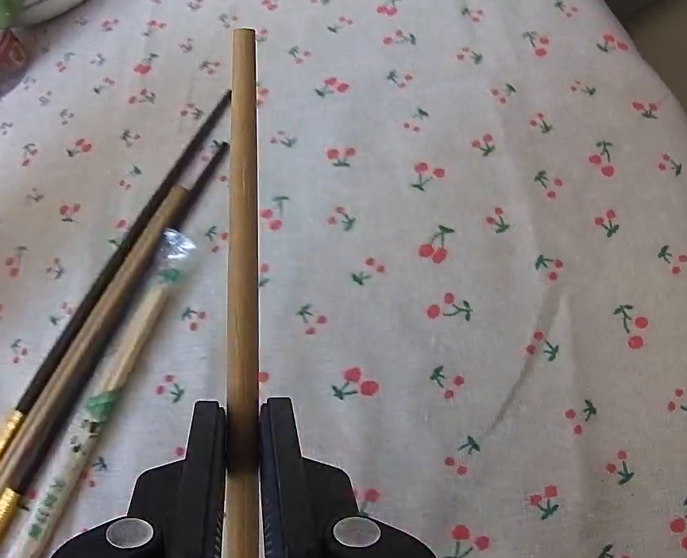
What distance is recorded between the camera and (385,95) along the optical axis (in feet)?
0.93

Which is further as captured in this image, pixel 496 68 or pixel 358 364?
pixel 496 68

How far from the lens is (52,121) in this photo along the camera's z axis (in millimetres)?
329

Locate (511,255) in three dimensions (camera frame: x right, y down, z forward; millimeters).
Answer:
(69, -9, 234)

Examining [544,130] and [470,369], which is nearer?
[470,369]

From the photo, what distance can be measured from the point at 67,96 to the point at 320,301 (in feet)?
0.75

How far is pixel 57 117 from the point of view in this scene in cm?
33.0

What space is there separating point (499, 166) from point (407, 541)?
202 millimetres

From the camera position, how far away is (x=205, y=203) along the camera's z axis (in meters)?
0.28

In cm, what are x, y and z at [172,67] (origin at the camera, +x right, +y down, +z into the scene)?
(-9.9, -12.7, 32.5)

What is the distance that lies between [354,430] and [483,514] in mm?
58

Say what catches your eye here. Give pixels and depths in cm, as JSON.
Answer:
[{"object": "desk", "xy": [519, 170], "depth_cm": 25.0}, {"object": "loose chopsticks", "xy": [82, 352], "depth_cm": 25.1}]

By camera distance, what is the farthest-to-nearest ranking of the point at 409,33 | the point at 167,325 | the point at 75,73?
the point at 75,73
the point at 409,33
the point at 167,325

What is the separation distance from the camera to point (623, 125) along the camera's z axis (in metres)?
0.25

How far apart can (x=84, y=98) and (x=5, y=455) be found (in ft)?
0.73

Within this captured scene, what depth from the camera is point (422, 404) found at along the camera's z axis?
216 mm

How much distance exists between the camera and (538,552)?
0.18 meters

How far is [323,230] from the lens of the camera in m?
0.26
